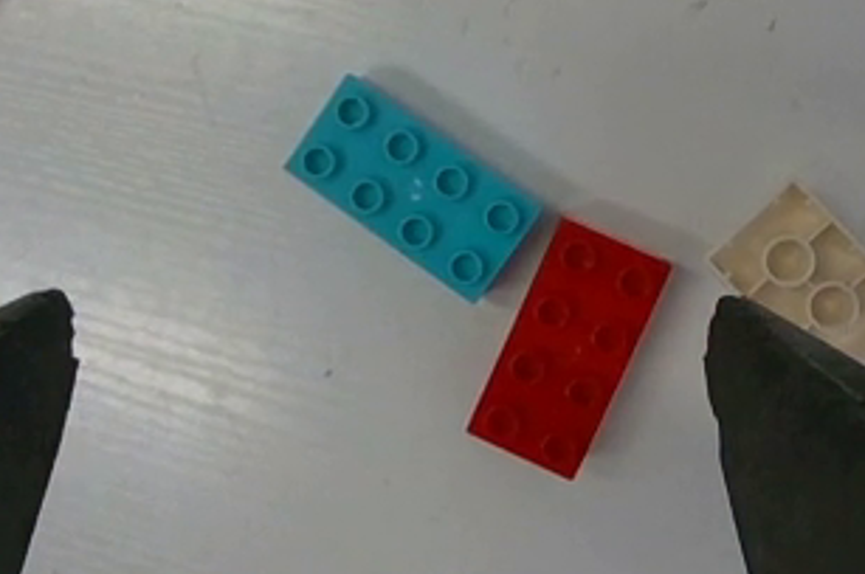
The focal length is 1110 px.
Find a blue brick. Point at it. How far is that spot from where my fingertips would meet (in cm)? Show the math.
Where the fingertips would meet: at (385, 319), depth ~ 14.9 cm
Blue brick: at (398, 175), depth ~ 29.4 cm
Forward = object depth - fingertip depth = 29.4 - 14.9 = 14.5 cm
Right of the fingertips ~ -0.2 cm
Down from the fingertips ~ -2.0 cm
Straight-line distance = sqrt(forward**2 + right**2 + down**2) = sqrt(14.5**2 + (-0.2)**2 + (-2.0)**2) = 14.6 cm
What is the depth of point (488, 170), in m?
0.292
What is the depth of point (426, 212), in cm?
29.3
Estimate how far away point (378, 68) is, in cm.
31.2
